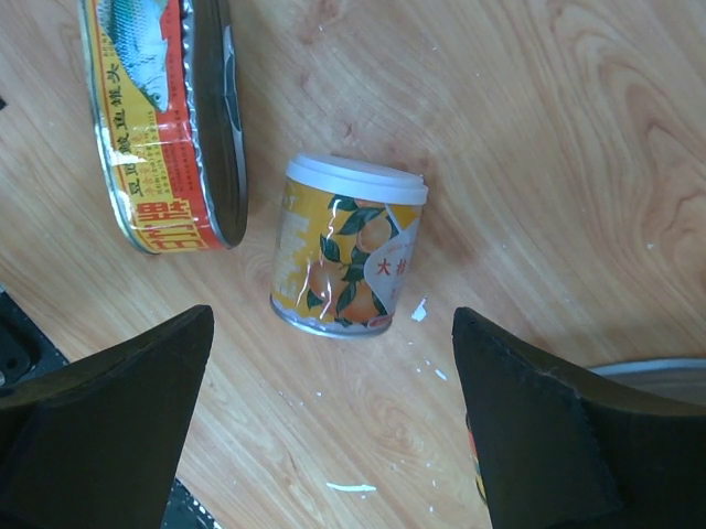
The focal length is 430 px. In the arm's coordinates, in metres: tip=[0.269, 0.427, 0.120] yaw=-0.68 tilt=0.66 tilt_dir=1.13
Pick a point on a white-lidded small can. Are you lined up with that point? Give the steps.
White-lidded small can: at (343, 248)
Spot straight below the gripper: (351, 285)
Gap right in the picture ~ -0.003 m
Gap up in the picture ~ 0.017 m
Picture right, in the arm's axes = (cos(yaw), sin(yaw)) = (cos(-0.68), sin(-0.68)) = (0.778, -0.629)
Picture up, in the arm's axes = (-sin(yaw), cos(yaw)) = (0.629, 0.778)
Move = gap right * picture right + gap up * picture up = -0.003 * (0.778, -0.629) + 0.017 * (0.629, 0.778) = (0.008, 0.015) m
New position = tip + move = (0.269, 0.427) + (0.008, 0.015) = (0.277, 0.442) m
Distance to move = sqrt(0.008**2 + 0.015**2) = 0.017 m
Lined up (within 0.02 m)? 0.017 < 0.02, so yes
